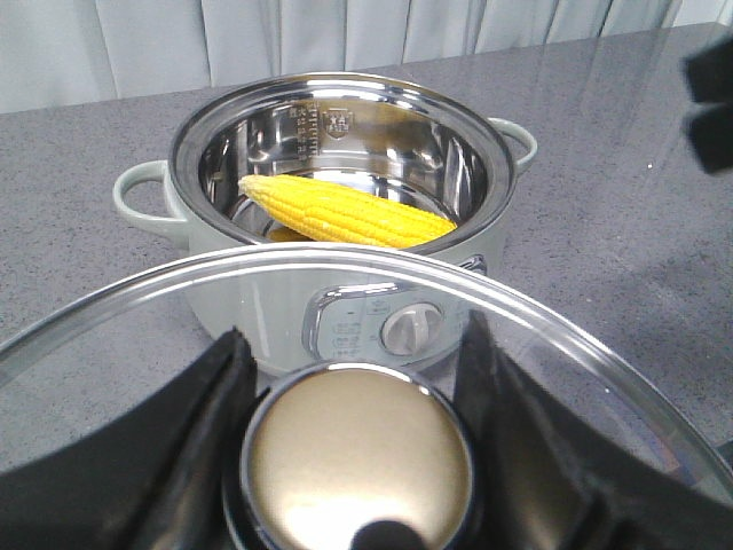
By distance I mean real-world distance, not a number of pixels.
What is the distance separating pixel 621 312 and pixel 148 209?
0.436 metres

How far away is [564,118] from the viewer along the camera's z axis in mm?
735

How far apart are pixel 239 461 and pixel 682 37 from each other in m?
1.135

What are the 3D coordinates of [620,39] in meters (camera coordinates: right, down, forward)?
(0.429, -0.357, 0.963)

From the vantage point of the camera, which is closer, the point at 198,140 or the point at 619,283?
the point at 198,140

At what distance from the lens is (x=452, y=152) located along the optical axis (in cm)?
44.5

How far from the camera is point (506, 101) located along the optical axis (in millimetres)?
762

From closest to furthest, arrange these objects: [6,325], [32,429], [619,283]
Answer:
[32,429] → [6,325] → [619,283]

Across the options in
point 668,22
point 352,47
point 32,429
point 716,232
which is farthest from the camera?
point 668,22

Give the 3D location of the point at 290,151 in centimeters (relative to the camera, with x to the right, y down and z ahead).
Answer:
(-6.6, -8.3, 47.9)

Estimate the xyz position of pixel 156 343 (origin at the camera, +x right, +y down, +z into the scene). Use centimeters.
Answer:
(-15.5, 6.9, 41.4)

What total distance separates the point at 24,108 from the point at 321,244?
0.625 meters

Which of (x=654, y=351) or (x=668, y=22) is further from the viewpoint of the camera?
(x=668, y=22)

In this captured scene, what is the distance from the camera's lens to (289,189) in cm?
42.5

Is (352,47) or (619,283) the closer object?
(619,283)

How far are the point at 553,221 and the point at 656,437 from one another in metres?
0.437

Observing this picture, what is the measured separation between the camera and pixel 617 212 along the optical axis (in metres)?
0.582

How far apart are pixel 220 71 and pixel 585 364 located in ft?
2.195

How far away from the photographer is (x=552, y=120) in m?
0.728

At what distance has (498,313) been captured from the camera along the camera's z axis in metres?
0.174

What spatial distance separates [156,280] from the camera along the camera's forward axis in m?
0.169

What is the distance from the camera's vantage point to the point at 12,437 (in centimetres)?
35.2

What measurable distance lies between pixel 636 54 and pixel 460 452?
98.3cm
